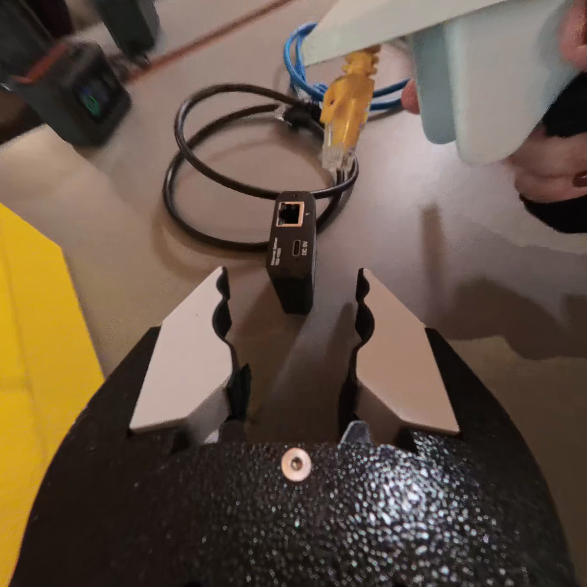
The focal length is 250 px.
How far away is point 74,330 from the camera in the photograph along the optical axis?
0.146 meters

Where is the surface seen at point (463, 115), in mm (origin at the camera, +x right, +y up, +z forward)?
(55, 57, 80)

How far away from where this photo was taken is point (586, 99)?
70 millimetres

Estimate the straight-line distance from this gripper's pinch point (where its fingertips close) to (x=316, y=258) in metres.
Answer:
0.028

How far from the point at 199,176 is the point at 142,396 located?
201 mm

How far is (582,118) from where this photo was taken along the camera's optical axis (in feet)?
0.241

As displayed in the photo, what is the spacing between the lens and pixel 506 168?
19.0cm

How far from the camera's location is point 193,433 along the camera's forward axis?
0.064 metres

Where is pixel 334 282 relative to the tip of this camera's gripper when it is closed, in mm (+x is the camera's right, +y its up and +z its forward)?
(27, -8, 13)

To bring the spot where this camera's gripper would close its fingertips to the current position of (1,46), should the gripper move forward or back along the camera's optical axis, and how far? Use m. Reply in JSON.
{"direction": "forward", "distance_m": 0.050}

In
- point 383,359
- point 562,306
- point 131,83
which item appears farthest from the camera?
point 131,83

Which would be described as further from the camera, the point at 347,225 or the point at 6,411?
the point at 347,225

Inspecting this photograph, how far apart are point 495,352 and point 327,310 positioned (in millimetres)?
97

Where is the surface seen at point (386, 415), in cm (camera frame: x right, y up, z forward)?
(2.4, -3.2, 6.4)

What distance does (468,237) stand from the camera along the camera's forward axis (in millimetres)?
169

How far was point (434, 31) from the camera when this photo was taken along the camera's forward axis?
8.6cm

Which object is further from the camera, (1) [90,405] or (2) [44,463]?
(2) [44,463]

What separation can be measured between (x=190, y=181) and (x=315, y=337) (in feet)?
0.562

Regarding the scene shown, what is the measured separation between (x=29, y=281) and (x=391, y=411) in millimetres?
186

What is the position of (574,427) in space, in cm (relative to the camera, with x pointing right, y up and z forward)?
(13.9, -6.7, 12.2)

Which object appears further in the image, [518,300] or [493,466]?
[518,300]

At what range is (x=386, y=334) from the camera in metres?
0.087

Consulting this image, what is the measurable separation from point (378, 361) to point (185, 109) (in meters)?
0.221

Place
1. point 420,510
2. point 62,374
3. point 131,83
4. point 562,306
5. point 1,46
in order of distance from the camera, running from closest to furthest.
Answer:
point 420,510 < point 62,374 < point 562,306 < point 1,46 < point 131,83

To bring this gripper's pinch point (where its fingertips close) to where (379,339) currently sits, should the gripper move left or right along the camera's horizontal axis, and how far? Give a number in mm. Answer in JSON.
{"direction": "right", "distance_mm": 30}

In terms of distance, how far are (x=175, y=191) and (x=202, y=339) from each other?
0.576ft

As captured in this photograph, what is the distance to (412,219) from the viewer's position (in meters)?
0.179
